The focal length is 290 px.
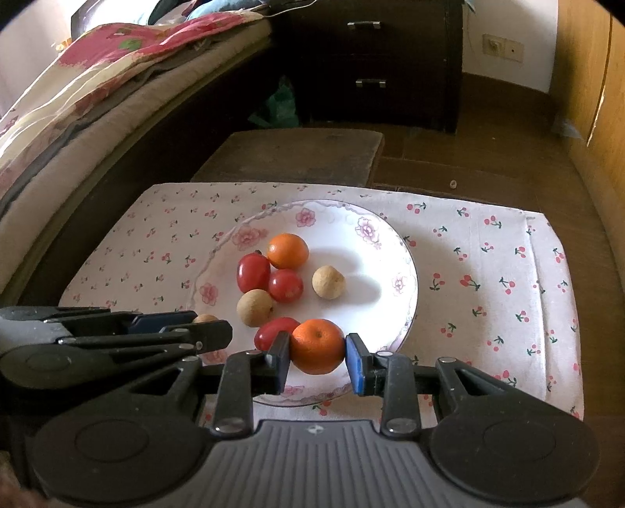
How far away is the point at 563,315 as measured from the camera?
0.18 metres

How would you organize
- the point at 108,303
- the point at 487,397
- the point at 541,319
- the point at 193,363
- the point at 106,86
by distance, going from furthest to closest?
the point at 106,86
the point at 108,303
the point at 541,319
the point at 193,363
the point at 487,397

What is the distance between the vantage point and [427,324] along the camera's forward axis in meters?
0.22

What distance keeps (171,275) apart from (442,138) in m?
0.87

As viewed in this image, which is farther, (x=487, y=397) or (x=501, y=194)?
(x=501, y=194)

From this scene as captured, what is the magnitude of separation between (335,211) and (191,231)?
18.5cm

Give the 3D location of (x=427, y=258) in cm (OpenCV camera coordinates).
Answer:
(10.2, -1.2, 25.1)

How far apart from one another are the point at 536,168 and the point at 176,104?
1.00 m

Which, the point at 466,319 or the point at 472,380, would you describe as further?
the point at 466,319

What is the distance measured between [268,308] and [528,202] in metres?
0.75

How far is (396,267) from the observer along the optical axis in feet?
0.73

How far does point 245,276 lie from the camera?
0.796 ft

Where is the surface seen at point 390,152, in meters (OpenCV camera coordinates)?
(0.220, -0.348, 0.786)

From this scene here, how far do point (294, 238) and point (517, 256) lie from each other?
8.31 inches

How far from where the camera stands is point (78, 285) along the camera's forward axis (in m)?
0.31

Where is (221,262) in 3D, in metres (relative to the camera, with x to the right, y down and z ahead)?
(-0.087, -0.009, 0.263)

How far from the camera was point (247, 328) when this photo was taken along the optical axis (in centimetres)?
23.8

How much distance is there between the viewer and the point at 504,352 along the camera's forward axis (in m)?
0.19

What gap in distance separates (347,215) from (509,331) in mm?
176

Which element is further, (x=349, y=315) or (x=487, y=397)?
(x=349, y=315)

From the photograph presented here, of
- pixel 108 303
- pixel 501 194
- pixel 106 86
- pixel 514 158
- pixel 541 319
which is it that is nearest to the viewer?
pixel 541 319

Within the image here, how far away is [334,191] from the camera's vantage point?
31.5 cm

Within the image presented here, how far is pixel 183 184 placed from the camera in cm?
40.4
